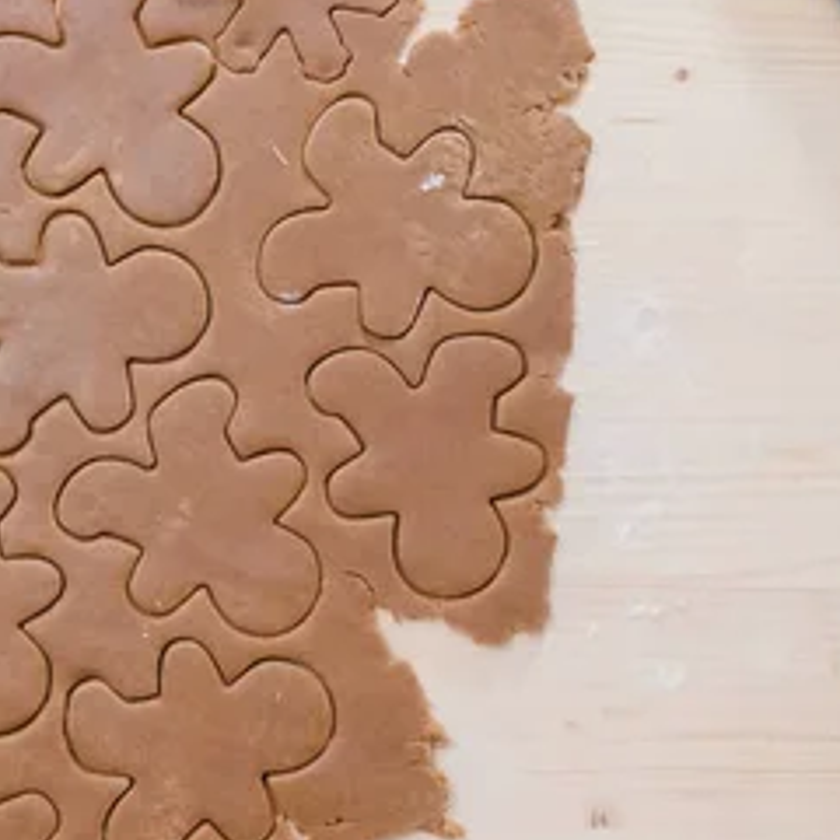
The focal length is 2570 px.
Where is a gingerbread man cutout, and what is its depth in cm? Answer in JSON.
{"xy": [397, 225], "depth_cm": 78.4}
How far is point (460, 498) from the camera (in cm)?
78.2
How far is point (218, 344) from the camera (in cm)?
78.2
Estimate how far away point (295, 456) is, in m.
0.781
